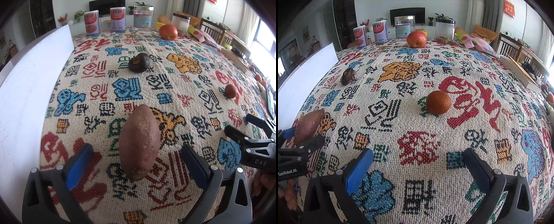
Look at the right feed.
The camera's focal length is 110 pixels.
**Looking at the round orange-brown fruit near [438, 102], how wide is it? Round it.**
3 centimeters

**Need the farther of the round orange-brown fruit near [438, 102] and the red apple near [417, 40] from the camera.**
the red apple

